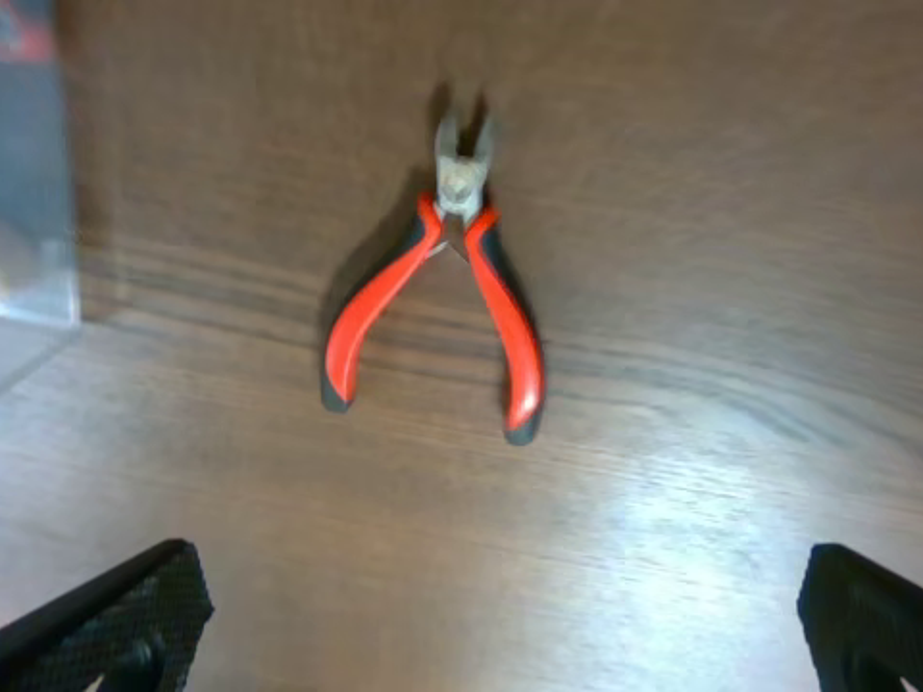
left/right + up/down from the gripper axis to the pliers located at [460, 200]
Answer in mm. Move 11mm to the left and 33mm up.
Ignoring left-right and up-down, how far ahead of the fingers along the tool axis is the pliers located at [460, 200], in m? Estimated 0.113m.
